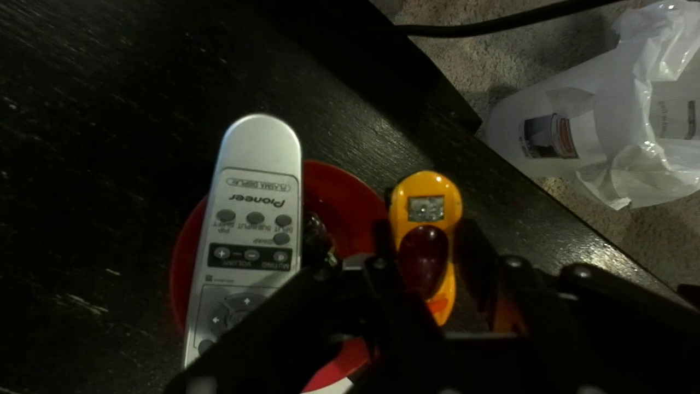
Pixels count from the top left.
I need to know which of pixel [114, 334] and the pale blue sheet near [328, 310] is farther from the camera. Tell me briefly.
I don't see any pale blue sheet in this image.
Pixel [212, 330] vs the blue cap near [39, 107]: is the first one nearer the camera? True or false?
This photo doesn't show any blue cap.
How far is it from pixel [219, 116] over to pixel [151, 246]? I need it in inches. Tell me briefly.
Around 3 inches.
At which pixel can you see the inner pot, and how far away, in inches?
No inner pot in view, so I can't say.
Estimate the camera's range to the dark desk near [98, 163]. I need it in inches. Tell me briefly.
Its depth is about 9 inches.
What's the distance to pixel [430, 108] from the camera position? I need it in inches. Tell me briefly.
Estimated at 11 inches.
